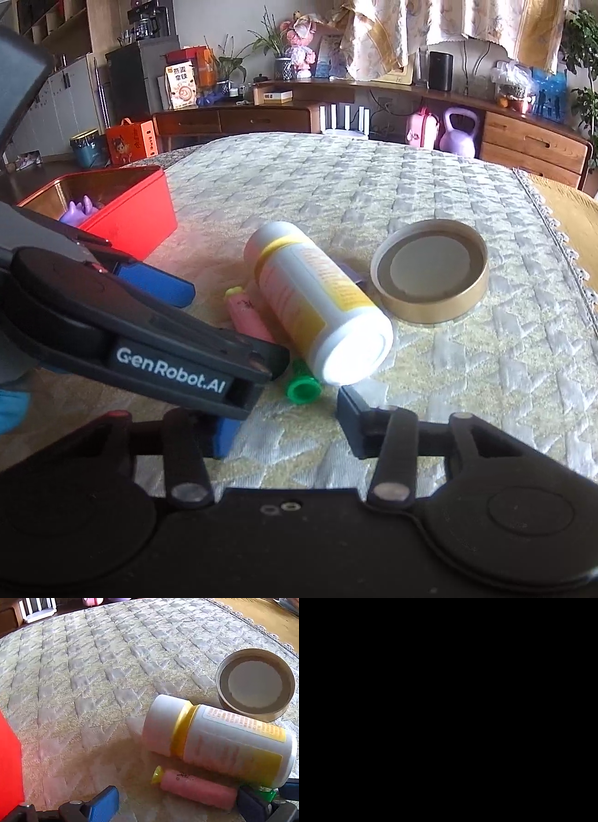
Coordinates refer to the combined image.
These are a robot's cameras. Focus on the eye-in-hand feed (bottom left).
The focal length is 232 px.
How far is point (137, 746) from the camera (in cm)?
19.1
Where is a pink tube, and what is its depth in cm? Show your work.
Position in the image: (199, 791)
Opposite edges: (190, 800), (197, 777)
Span in pixels = sqrt((197 - 190)^2 + (800 - 777)^2) = 24 px
Physical span ≈ 1.7 cm
Depth = focal length * physical span / span in pixels = 232 * 1.7 / 24 = 16.4 cm
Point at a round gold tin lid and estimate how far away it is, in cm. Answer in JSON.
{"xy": [256, 683], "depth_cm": 20.6}
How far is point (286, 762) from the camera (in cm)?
13.7
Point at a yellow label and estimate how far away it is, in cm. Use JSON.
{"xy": [221, 741], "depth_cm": 14.7}
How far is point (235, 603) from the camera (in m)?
0.463
